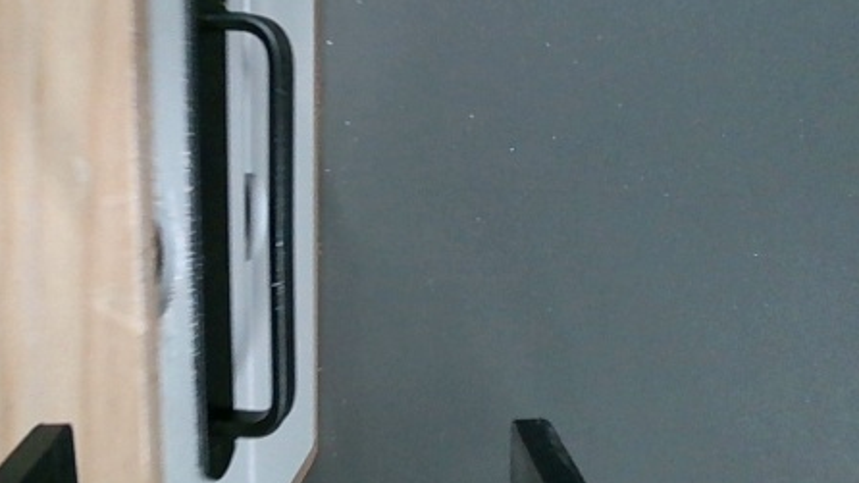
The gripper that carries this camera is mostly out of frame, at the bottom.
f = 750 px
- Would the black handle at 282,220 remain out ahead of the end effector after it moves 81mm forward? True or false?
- true
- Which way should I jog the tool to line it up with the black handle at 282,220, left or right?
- Left, as far as I can tell.
